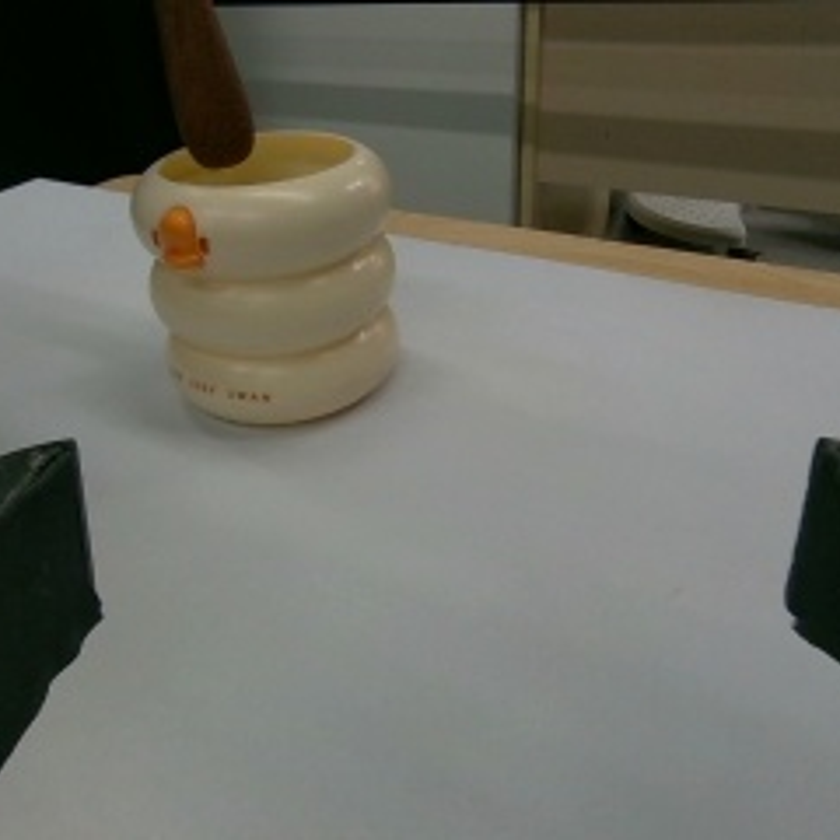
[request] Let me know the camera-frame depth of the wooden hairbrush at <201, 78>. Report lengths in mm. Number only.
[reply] 279
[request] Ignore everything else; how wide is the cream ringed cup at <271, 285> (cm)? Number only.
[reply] 9.8
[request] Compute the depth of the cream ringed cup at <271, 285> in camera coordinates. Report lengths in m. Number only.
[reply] 0.283
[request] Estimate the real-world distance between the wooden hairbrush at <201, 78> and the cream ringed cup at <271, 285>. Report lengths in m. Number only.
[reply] 0.080
